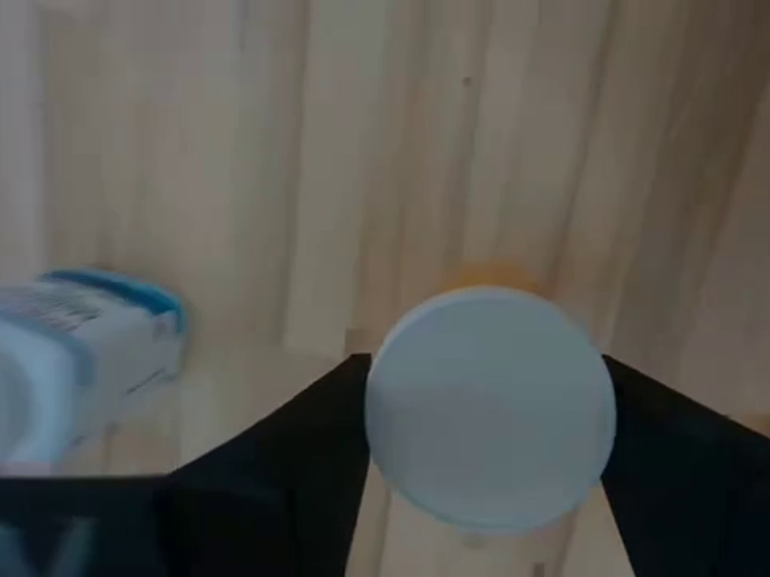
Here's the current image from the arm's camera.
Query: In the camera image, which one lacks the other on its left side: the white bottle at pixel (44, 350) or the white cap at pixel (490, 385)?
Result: The white bottle.
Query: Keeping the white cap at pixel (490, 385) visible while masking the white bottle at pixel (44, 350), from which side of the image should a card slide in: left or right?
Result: Left.
